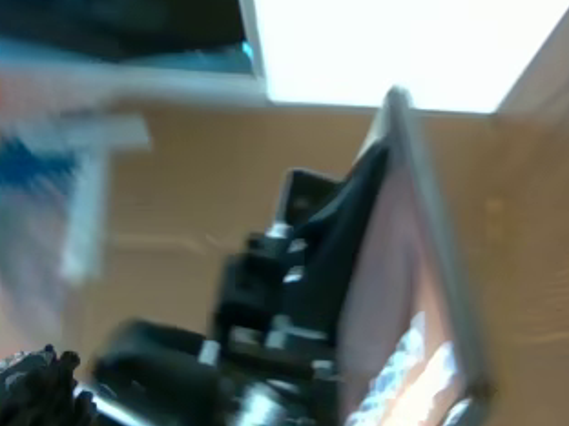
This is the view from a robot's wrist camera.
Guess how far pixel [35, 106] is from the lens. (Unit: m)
0.87 m
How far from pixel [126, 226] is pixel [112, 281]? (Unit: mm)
74 mm
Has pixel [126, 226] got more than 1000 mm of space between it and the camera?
No
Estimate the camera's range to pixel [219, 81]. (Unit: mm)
882 mm
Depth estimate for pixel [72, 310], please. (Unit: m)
0.80 m
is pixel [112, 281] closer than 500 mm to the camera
No
